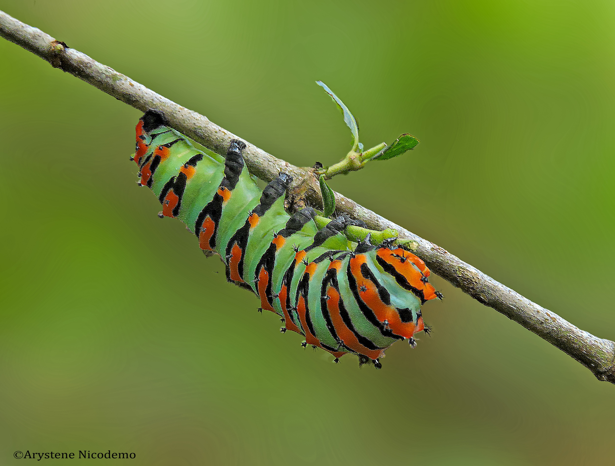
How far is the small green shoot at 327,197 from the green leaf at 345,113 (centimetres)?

1.7

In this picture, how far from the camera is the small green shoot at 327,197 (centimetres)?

10.6

